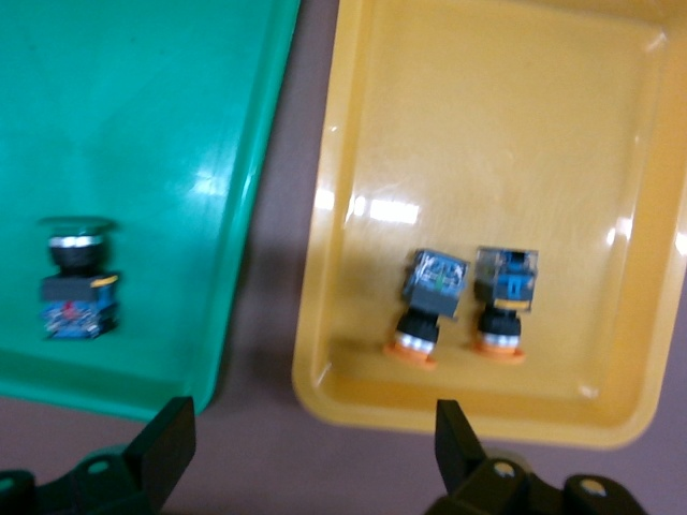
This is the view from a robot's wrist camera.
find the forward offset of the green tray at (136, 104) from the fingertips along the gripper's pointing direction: roughly 137 millimetres
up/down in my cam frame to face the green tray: up
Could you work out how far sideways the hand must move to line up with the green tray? left: 131 millimetres
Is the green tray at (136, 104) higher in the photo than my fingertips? yes
